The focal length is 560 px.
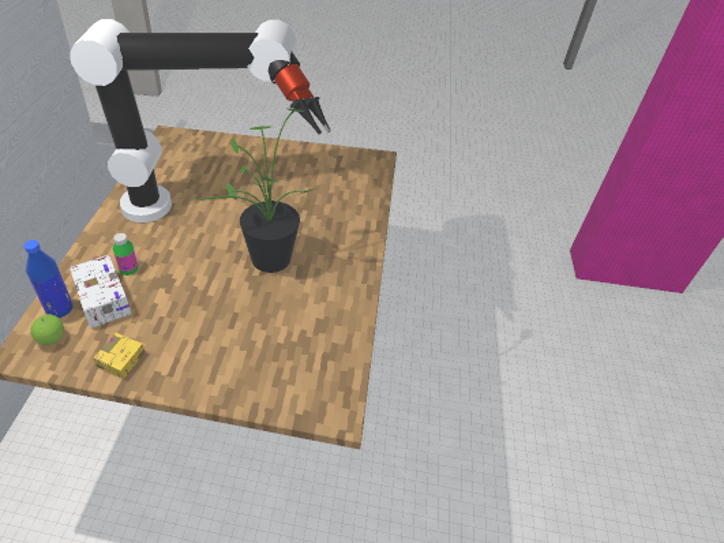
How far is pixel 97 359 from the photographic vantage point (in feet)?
3.741

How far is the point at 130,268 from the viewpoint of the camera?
4.416ft

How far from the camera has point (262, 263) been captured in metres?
1.385

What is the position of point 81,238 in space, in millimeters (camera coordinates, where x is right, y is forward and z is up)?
(-767, 1437, 91)

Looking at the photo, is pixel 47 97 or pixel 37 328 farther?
pixel 47 97

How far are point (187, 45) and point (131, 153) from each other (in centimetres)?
30.8

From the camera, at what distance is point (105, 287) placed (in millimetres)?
1243

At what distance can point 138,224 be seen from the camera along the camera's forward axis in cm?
149.5

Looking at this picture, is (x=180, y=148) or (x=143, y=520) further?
(x=180, y=148)

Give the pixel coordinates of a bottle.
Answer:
[47,281]

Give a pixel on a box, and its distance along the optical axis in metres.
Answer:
(119, 355), 1.154 metres

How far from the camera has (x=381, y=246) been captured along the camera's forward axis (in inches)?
59.82

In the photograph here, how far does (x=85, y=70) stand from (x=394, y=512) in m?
1.431

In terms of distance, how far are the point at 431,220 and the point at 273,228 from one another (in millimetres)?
1358

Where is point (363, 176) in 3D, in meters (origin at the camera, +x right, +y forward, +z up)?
(0.003, 1.735, 0.295)

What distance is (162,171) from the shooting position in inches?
65.97

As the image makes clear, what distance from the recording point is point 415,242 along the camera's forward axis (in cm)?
246.6

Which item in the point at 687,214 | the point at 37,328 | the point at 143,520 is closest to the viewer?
the point at 37,328

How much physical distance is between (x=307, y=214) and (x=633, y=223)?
1.268 metres
